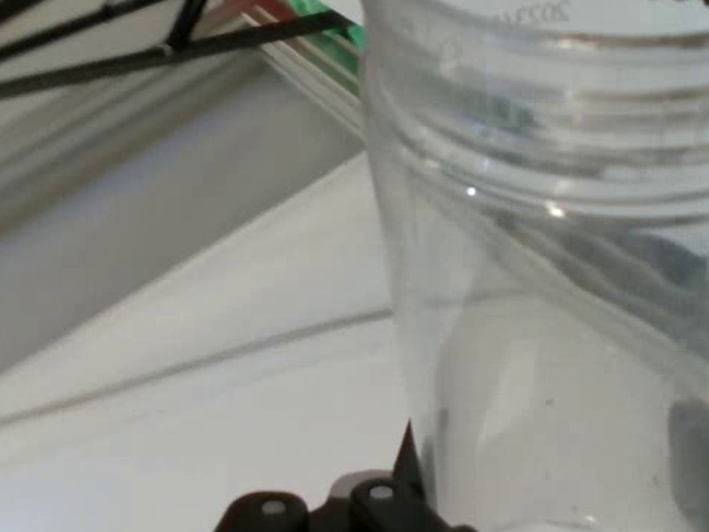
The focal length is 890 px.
The real-world distance between pixel <283, 277> and pixel <245, 320> is approximately two inches.
From the viewpoint of this photo, pixel <273, 96> is forty-three inches away.
Comparing pixel <136, 201> with pixel <245, 320>, the object at greater depth is pixel <136, 201>.
The distance from pixel <189, 180> to pixel <273, 96> is six inches.
